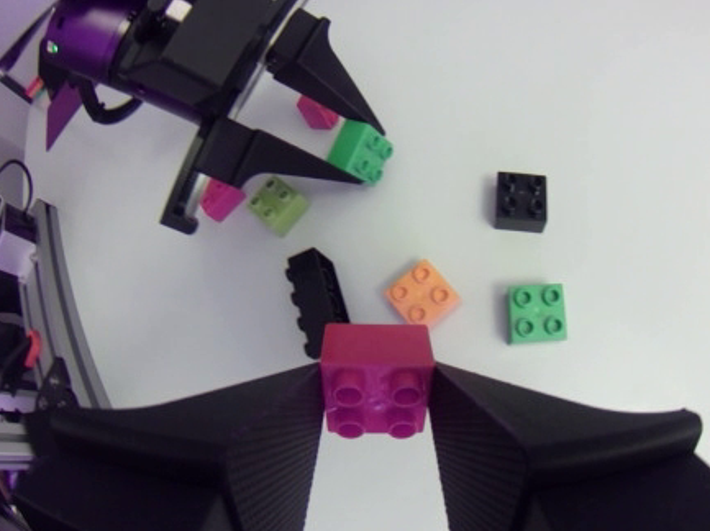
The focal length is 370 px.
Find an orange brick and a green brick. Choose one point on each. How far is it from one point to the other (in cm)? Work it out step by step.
Orange brick: at (420, 294), depth ~ 20.7 cm
Green brick: at (537, 300), depth ~ 19.1 cm
Offset in the image plane ~ 6.3 cm
Depth offset = 20.7 - 19.1 = 1.6 cm
Straight-line distance = sqrt(offset in the image plane**2 + depth offset**2) = sqrt(6.3**2 + 1.6**2) = 6.5 cm
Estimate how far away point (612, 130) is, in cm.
22.4
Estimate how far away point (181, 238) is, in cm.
28.8
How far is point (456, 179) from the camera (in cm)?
24.1
